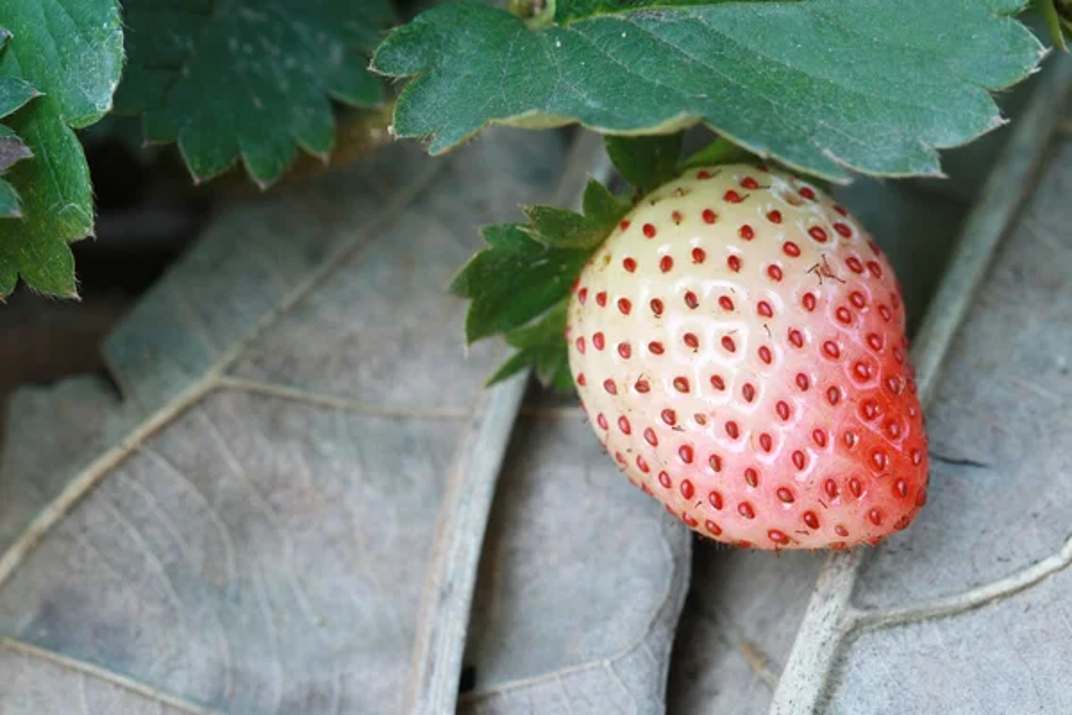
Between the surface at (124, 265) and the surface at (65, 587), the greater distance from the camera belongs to the surface at (124, 265).
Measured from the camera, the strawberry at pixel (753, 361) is 15.0cm away.
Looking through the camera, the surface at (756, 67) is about 15.3cm away.
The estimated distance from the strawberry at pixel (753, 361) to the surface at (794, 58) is 2.7cm.
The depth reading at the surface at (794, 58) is 15.3cm.
